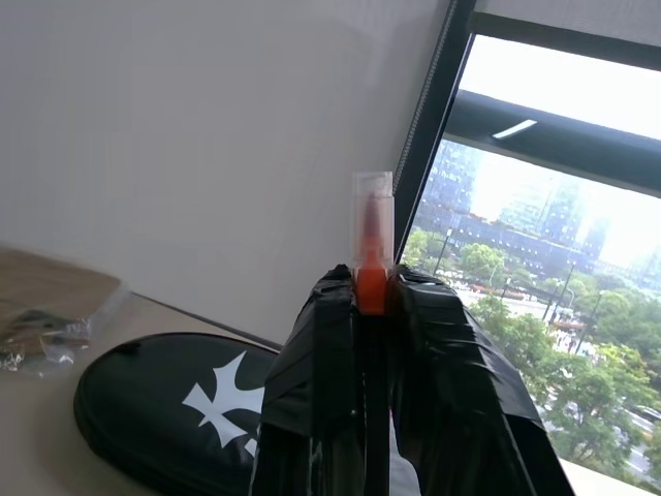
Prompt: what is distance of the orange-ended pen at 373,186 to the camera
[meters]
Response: 0.090m.

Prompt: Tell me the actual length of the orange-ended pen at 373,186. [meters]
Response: 0.031m.

